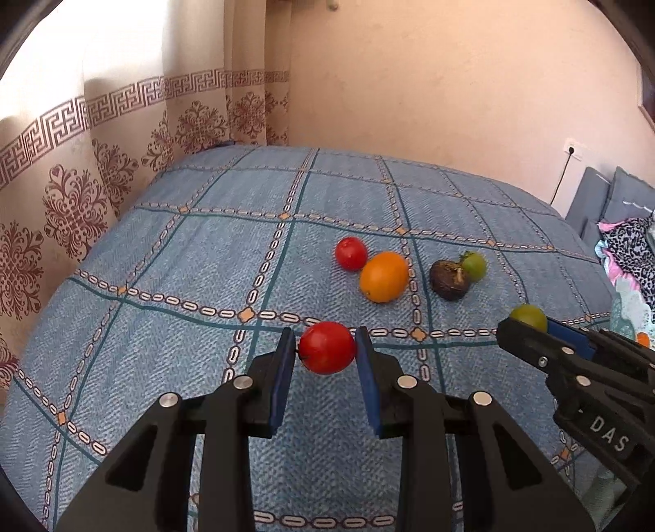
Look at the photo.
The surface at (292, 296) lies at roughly 183 millimeters from the camera.
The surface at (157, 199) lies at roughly 271 millimeters from the camera.
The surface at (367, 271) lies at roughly 181 millimeters from the camera.
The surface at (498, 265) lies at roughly 233 millimeters from the camera.
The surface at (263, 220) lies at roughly 252 millimeters from the camera.
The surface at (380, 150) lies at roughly 1028 millimeters from the camera.
